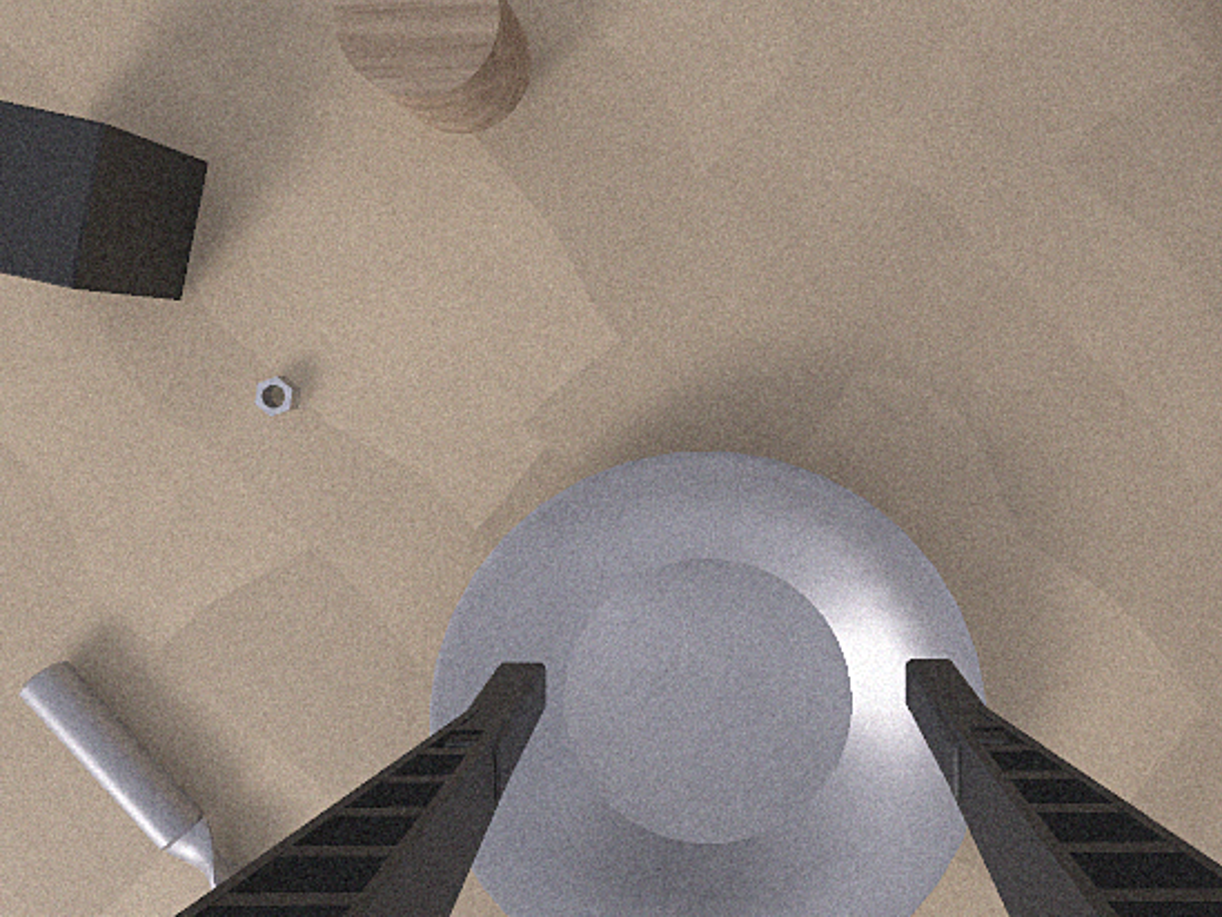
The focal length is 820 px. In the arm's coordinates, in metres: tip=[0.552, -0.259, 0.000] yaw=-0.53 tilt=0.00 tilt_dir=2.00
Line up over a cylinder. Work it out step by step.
Cylinder: pixel (432, 30)
Going straight down, the gripper lands at: (724, 591)
Gap right in the picture: about -0.067 m
Gap up in the picture: about 0.142 m
Picture right, in the arm's axes = (cos(yaw), sin(yaw)) = (cos(-0.53), sin(-0.53)) = (0.863, -0.506)
Picture up, in the arm's axes = (-sin(yaw), cos(yaw)) = (0.506, 0.863)
Move = gap right * picture right + gap up * picture up = -0.067 * (0.863, -0.506) + 0.142 * (0.506, 0.863) = (0.014, 0.156) m
Target = tip + move = (0.552, -0.259) + (0.014, 0.156) = (0.566, -0.103) m
Distance to move = sqrt(0.014^2 + 0.156^2) = 0.157 m
Lined up already (within 0.02 m)? 0.157 >= 0.02, so no
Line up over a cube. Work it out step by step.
Cube: pixel (94, 205)
Going straight down, the gripper lands at: (724, 591)
Gap right in the picture: about -0.145 m
Gap up in the picture: about 0.102 m
Picture right, in the arm's axes = (cos(yaw), sin(yaw)) = (cos(-0.53), sin(-0.53)) = (0.863, -0.506)
Picture up, in the arm's axes = (-sin(yaw), cos(yaw)) = (0.506, 0.863)
Move = gap right * picture right + gap up * picture up = -0.145 * (0.863, -0.506) + 0.102 * (0.506, 0.863) = (-0.074, 0.161) m
Target = tip + move = (0.552, -0.259) + (-0.074, 0.161) = (0.478, -0.098) m
Distance to move = sqrt((-0.074)^2 + 0.161^2) = 0.177 m
Lined up already (within 0.02 m)? 0.177 >= 0.02, so no
